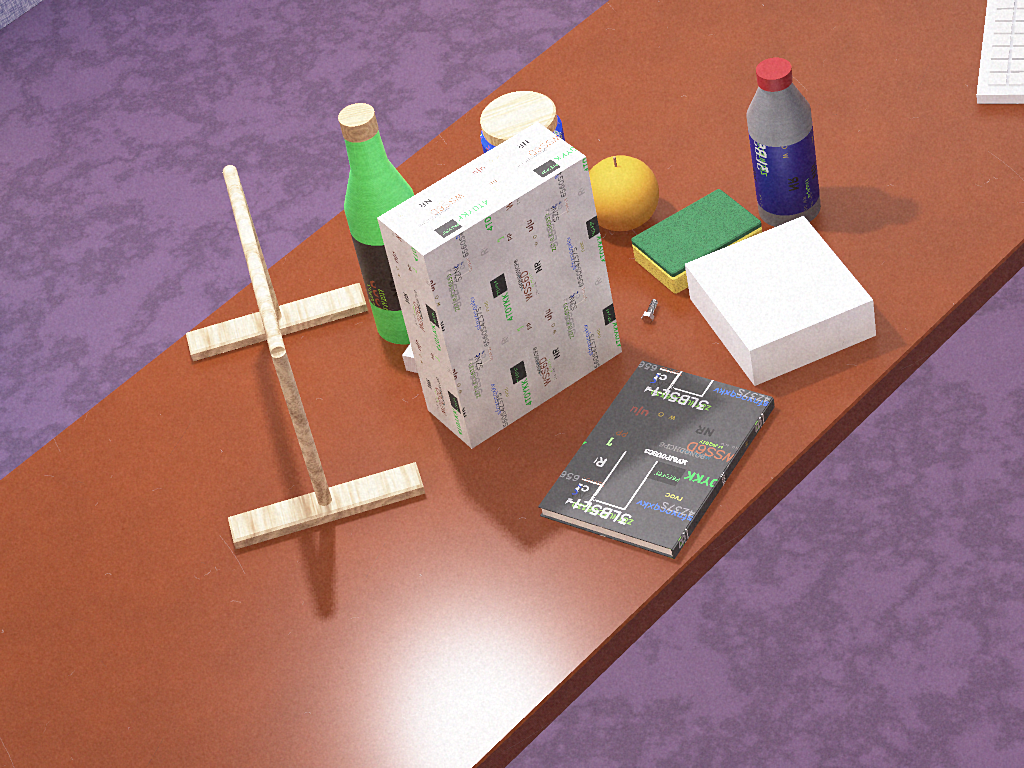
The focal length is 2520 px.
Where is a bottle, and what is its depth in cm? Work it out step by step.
Location: (782, 147)
Edges: (750, 145), (813, 137)
Apparent size = sqrt((813 - 750)^2 + (145 - 137)^2) = 64 px
Physical size: about 5.5 cm
Depth = focal length * physical size / apparent size = 2520 * 5.5 / 64 = 216.6 cm
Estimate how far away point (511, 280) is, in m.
2.01
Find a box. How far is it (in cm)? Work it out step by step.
Location: (780, 300)
Edges: (712, 328), (849, 271)
Apparent size = sqrt((849 - 712)^2 + (328 - 271)^2) = 148 px
Physical size: about 12.3 cm
Depth = focal length * physical size / apparent size = 2520 * 12.3 / 148 = 209.4 cm
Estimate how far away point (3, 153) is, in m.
3.87
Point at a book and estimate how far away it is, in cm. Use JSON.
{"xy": [657, 458], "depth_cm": 202.7}
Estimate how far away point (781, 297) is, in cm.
209.3
